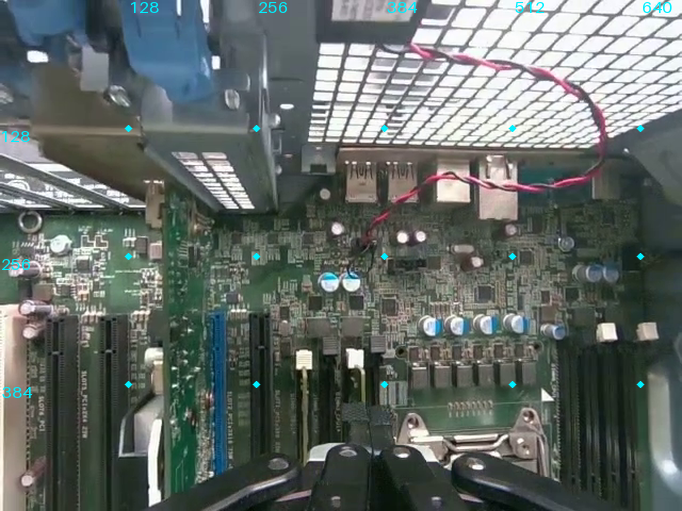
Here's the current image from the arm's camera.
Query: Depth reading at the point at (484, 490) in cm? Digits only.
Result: 9.8
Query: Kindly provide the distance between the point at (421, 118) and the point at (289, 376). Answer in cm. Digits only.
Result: 12.0
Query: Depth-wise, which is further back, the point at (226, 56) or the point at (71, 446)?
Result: point at (71, 446)
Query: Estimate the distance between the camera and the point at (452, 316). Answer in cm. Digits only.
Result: 19.5
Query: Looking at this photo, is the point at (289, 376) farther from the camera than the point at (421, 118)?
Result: Yes.
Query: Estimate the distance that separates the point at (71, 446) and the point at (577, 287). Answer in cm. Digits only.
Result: 23.7
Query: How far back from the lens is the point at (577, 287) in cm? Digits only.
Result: 20.3
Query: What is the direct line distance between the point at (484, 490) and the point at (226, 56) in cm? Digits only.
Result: 10.9
